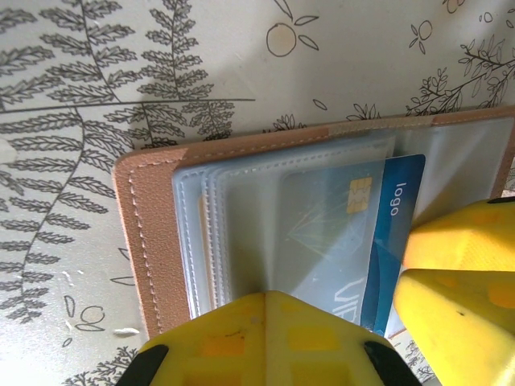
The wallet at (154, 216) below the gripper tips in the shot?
no
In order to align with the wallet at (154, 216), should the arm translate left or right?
left
